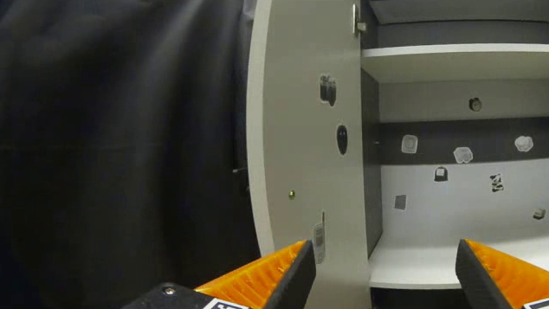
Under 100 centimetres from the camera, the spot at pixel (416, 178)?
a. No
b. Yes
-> b
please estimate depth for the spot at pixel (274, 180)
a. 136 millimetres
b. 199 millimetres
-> b
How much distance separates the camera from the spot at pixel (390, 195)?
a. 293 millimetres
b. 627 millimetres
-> b
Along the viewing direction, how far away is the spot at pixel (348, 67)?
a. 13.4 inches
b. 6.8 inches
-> a
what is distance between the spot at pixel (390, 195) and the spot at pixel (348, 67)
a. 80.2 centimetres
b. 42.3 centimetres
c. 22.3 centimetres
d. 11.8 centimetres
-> b
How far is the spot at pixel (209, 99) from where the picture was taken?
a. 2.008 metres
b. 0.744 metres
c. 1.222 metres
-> b
